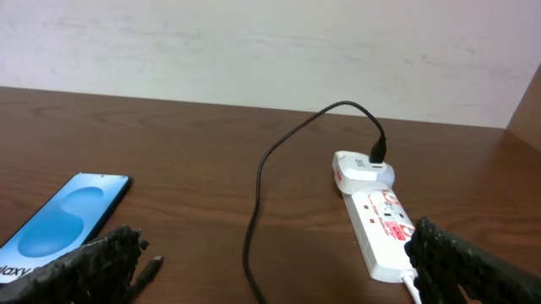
the white adapter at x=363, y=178 offset from gripper (L/R): right 11.8 centimetres
sideways alignment to the phone: left 21.3 centimetres
depth to the white adapter: 34.3 centimetres
TCP approach distance the phone: 15.5 centimetres
